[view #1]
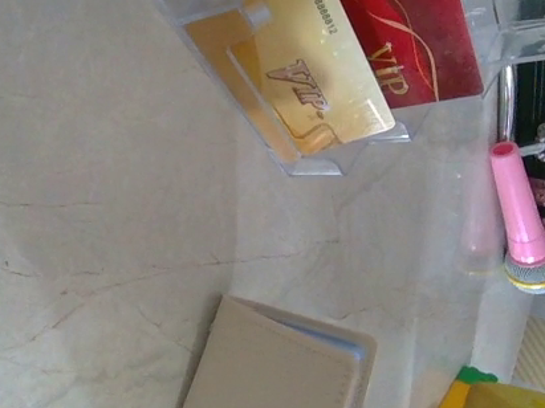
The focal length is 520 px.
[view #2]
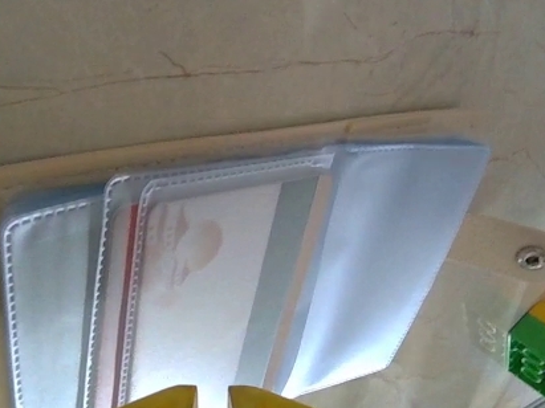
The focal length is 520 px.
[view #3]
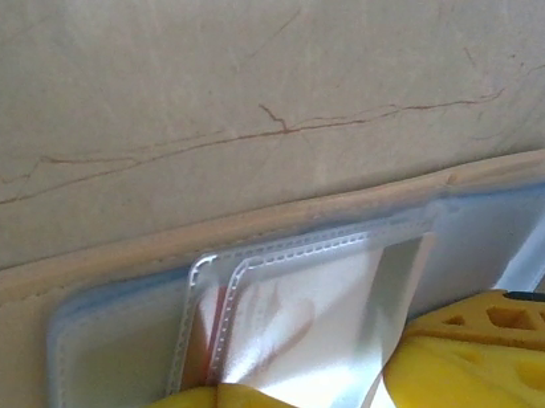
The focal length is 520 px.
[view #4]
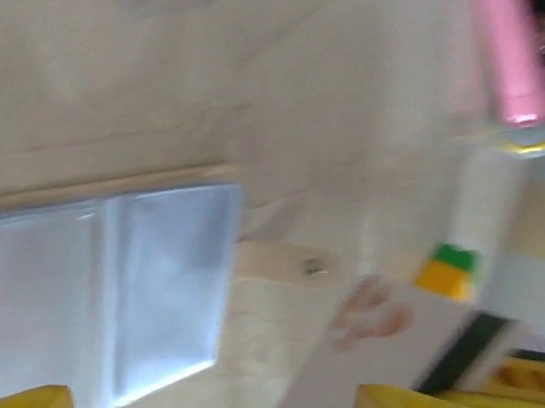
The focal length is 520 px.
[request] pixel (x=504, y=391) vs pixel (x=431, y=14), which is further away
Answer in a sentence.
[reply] From the camera's viewpoint, the farther of pixel (x=504, y=391) and pixel (x=431, y=14) is pixel (x=431, y=14).
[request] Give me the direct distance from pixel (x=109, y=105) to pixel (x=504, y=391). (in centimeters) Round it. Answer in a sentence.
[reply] The straight-line distance between pixel (x=109, y=105) and pixel (x=504, y=391) is 16 centimetres.
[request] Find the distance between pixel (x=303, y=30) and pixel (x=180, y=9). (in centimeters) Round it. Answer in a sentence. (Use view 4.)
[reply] Measured point to point, pixel (x=303, y=30) and pixel (x=180, y=9) are 7 centimetres apart.
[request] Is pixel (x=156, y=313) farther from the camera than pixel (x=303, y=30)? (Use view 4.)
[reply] No
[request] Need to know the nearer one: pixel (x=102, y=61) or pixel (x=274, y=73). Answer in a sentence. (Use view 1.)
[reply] Between pixel (x=274, y=73) and pixel (x=102, y=61), the nearer to the camera turns out to be pixel (x=102, y=61).
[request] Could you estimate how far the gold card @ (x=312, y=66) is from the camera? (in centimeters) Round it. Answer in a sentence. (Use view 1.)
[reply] Seen from the camera, the gold card @ (x=312, y=66) lies at a depth of 21 centimetres.
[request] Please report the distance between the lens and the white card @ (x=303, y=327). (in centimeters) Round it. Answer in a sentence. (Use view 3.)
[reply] The distance from the camera to the white card @ (x=303, y=327) is 11 centimetres.
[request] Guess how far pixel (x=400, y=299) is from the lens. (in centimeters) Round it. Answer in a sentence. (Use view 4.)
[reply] Along the camera's viewing axis, pixel (x=400, y=299) is 16 centimetres out.
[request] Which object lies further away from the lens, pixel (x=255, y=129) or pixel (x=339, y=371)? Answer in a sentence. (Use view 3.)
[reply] Of pixel (x=255, y=129) and pixel (x=339, y=371), the more distant from the viewpoint is pixel (x=339, y=371).
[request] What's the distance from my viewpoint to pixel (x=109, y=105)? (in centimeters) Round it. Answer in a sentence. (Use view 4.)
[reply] Pixel (x=109, y=105) appears at a camera distance of 18 centimetres.
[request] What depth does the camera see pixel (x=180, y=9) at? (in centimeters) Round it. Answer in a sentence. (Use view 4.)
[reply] Pixel (x=180, y=9) lies at roughly 19 centimetres from the camera.
